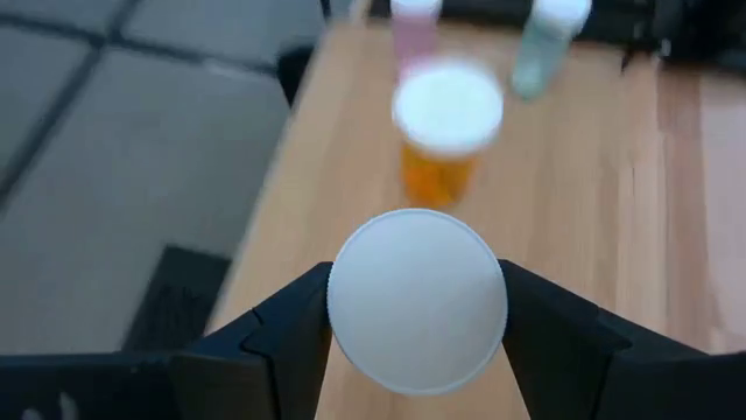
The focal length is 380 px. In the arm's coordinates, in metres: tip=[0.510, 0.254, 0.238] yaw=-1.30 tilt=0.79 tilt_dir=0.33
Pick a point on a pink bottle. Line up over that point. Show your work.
Pink bottle: at (414, 28)
Going straight down, the gripper lands at: (411, 279)
Offset right in the image ≈ 0.008 m
Offset up in the image ≈ 0.141 m
Image right, in the arm's axes = (cos(yaw), sin(yaw)) = (cos(-1.30), sin(-1.30)) = (0.267, -0.964)
Image up, in the arm's axes = (-sin(yaw), cos(yaw)) = (0.964, 0.267)
Move = offset right × image right + offset up × image up = 0.008 × (0.267, -0.964) + 0.141 × (0.964, 0.267) = (0.138, 0.030) m
Goal = tip + move = (0.510, 0.254) + (0.138, 0.030) = (0.648, 0.284) m
Distance to move = √(0.138² + 0.030²) = 0.141 m
Lined up already (within 0.02 m)? 0.141 ≥ 0.02, so no
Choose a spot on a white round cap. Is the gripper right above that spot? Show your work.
White round cap: at (417, 299)
Going straight down, the gripper lands at: (411, 279)
Offset right in the image ≈ 0.000 m
Offset up in the image ≈ -0.009 m
Image right, in the arm's axes = (cos(yaw), sin(yaw)) = (cos(-1.30), sin(-1.30)) = (0.267, -0.964)
Image up, in the arm's axes = (-sin(yaw), cos(yaw)) = (0.964, 0.267)
Move = offset right × image right + offset up × image up = 0.000 × (0.267, -0.964) + (-0.009) × (0.964, 0.267) = (-0.009, -0.002) m
Goal = tip + move = (0.510, 0.254) + (-0.009, -0.002) = (0.501, 0.252) m
Distance to move = √((-0.009)² + (-0.002)²) = 0.009 m
Lined up (within 0.02 m)? 0.009 < 0.02, so yes
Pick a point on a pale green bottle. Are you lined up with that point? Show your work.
Pale green bottle: at (543, 42)
Going straight down, the gripper lands at: (411, 279)
Offset right in the image ≈ 0.076 m
Offset up in the image ≈ 0.137 m
Image right, in the arm's axes = (cos(yaw), sin(yaw)) = (cos(-1.30), sin(-1.30)) = (0.267, -0.964)
Image up, in the arm's axes = (-sin(yaw), cos(yaw)) = (0.964, 0.267)
Move = offset right × image right + offset up × image up = 0.076 × (0.267, -0.964) + 0.137 × (0.964, 0.267) = (0.152, -0.037) m
Goal = tip + move = (0.510, 0.254) + (0.152, -0.037) = (0.662, 0.217) m
Distance to move = √(0.152² + (-0.037)²) = 0.156 m
Lined up (within 0.02 m)? 0.156 ≥ 0.02, so no
